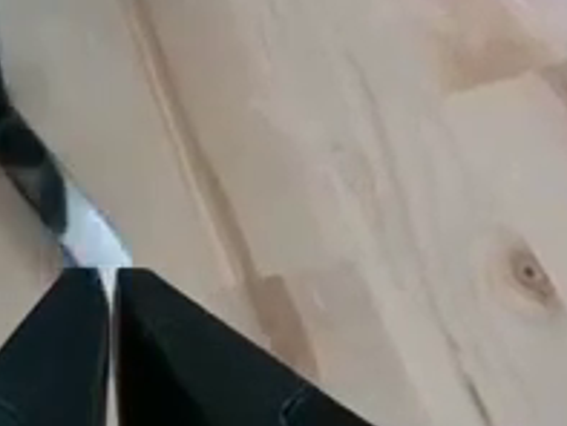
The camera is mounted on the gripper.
[request] Judge whether the surface at <369, 211> lies more than 20 centimeters away from the camera. Reply YES or NO.
[reply] YES.
[request] Give me the depth of the surface at <295, 119>. Measure in centimeters.
[reply] 31.3 centimeters.
[request] The surface at <366, 263> is less than 40 centimeters from camera, true? Reply YES or NO.
[reply] YES.
[request] how far between the surface at <366, 263> and the surface at <320, 139>
Measure in centimeters.
[reply] 4.7 centimeters.
[request] What's the distance from my viewpoint to the surface at <533, 269> in centimeters?
[reply] 27.7 centimeters.
[request] Judging from the image, how far is the surface at <533, 269> from the surface at <424, 205> in centimeters?
[reply] 3.3 centimeters.
